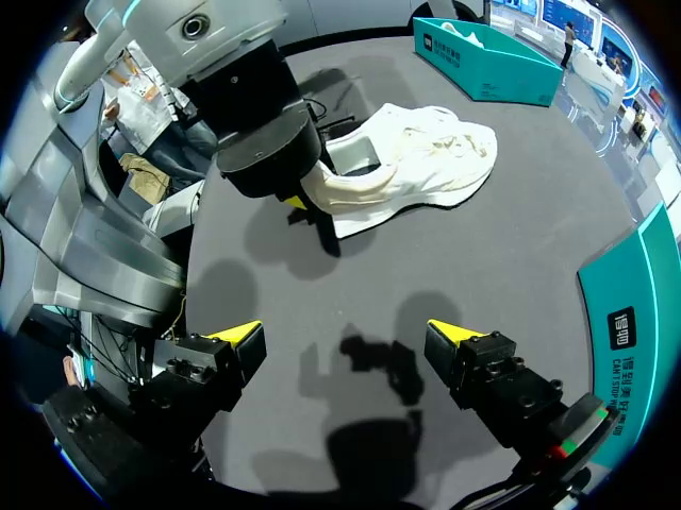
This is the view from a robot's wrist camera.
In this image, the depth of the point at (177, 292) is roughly 54 cm.
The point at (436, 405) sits 19 cm from the camera.
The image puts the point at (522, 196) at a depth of 26 cm.
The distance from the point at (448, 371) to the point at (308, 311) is 20 cm.
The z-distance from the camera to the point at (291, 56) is 68 cm.
